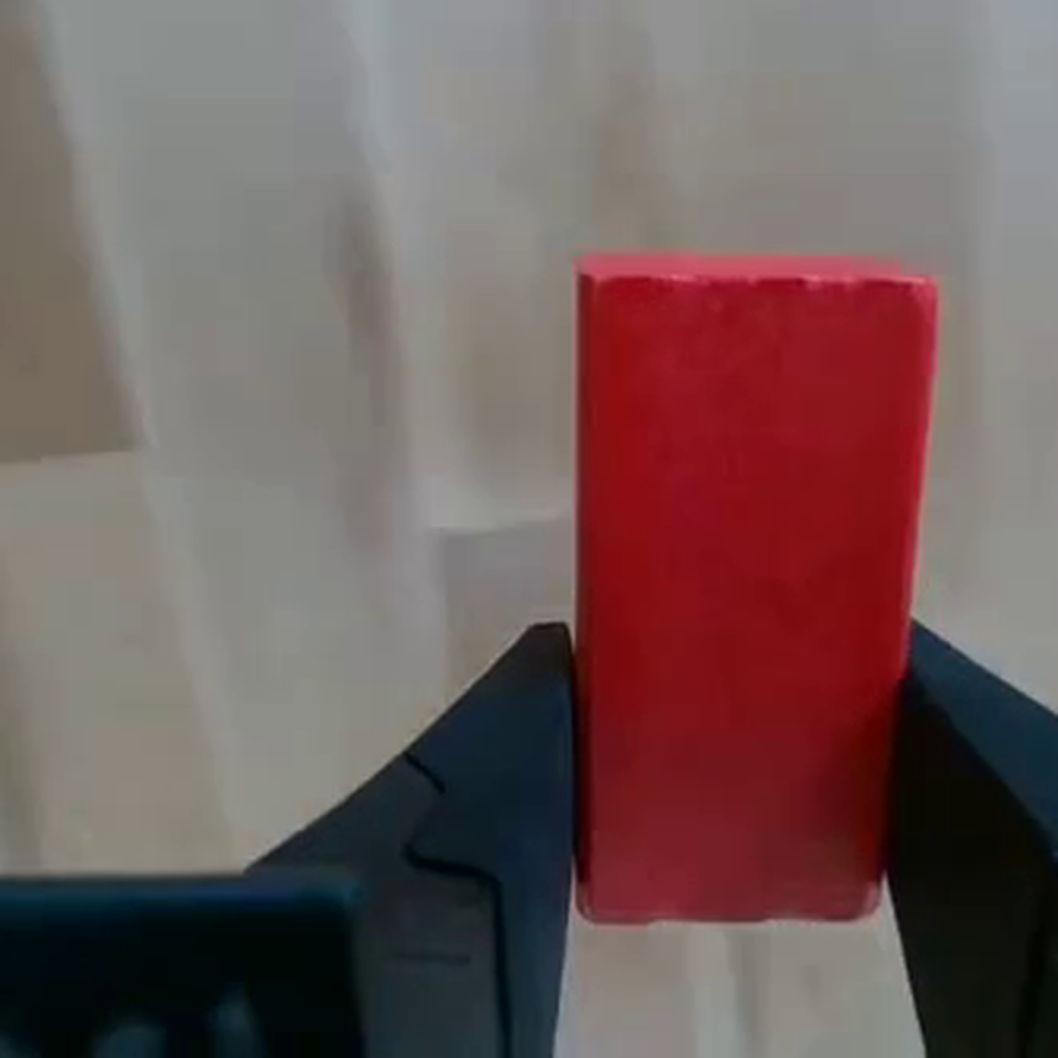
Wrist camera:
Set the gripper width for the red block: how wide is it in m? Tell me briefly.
It measures about 0.028 m.

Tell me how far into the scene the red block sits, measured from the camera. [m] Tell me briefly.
The depth is 0.082 m.

